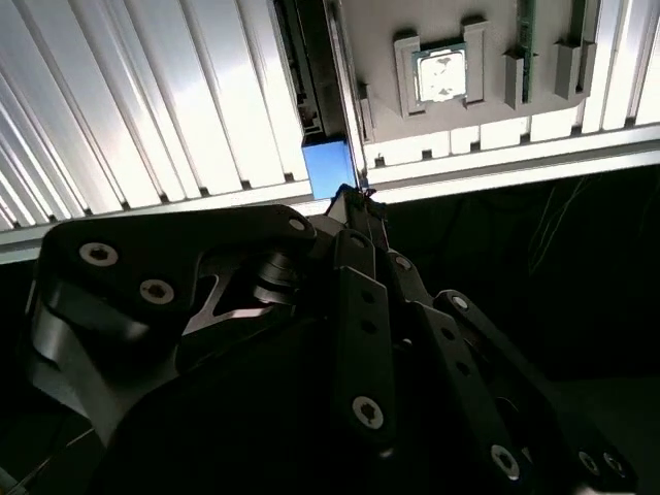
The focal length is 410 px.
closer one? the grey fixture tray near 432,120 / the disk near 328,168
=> disk
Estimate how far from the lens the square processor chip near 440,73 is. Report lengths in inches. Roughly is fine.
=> 11
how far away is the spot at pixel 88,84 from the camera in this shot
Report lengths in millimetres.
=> 316
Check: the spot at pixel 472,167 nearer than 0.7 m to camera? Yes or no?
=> yes
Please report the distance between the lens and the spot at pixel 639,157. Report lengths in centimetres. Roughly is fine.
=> 33
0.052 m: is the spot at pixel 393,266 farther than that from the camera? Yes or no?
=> yes
